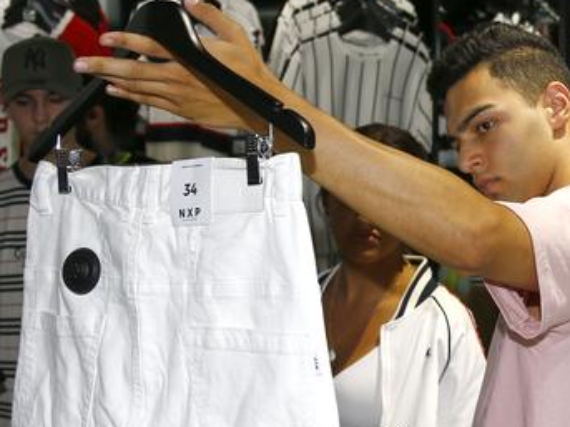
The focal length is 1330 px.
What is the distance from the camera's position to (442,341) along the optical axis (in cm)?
306

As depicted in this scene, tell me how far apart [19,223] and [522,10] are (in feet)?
5.16

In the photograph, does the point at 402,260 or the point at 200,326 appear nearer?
the point at 200,326

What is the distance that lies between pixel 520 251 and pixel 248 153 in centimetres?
38

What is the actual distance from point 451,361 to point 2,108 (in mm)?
2043

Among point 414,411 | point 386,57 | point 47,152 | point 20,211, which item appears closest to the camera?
point 47,152

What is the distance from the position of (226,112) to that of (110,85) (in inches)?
7.0

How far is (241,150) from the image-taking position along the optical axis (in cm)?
455

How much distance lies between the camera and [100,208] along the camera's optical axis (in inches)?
70.4

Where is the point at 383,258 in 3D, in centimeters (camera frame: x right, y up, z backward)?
(25, -11, -333)

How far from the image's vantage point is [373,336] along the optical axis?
326 cm

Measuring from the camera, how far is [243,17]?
4.69 meters

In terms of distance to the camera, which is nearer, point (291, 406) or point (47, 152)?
point (291, 406)

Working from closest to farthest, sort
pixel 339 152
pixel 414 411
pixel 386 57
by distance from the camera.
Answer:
1. pixel 339 152
2. pixel 414 411
3. pixel 386 57

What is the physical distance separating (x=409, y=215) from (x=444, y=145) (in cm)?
239

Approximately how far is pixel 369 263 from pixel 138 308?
5.44 ft

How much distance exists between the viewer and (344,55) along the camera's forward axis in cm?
470

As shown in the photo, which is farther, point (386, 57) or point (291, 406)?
point (386, 57)

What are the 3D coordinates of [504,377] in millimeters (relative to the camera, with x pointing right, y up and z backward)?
(334, -251, -2012)

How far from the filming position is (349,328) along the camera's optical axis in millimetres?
3329

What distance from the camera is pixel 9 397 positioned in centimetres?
382

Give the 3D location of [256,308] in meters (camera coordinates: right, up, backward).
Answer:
(-0.03, -0.12, -1.62)

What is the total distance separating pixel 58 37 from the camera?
452cm
